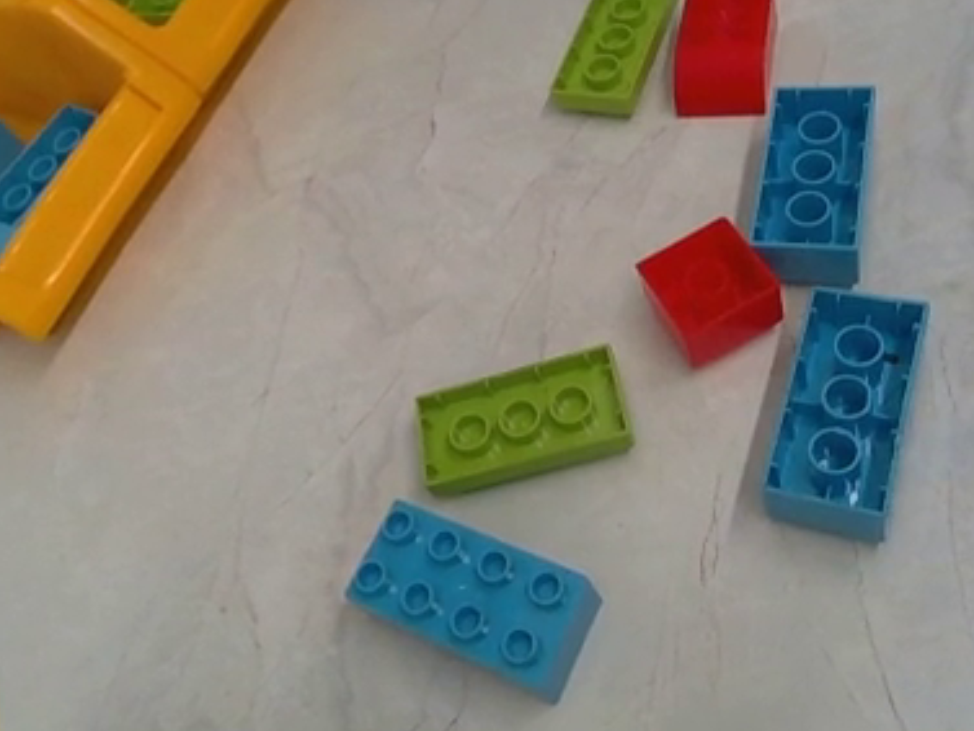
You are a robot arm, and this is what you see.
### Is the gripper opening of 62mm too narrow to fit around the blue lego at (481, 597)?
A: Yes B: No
B

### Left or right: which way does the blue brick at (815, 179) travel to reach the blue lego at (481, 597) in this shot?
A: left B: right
A

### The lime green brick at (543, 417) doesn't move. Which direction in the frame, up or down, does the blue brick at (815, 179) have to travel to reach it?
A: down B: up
A

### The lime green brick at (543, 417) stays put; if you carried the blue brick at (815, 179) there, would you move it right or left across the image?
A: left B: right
A

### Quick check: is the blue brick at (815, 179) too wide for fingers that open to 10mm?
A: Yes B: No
A

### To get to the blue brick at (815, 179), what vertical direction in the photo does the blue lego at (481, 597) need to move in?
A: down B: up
B

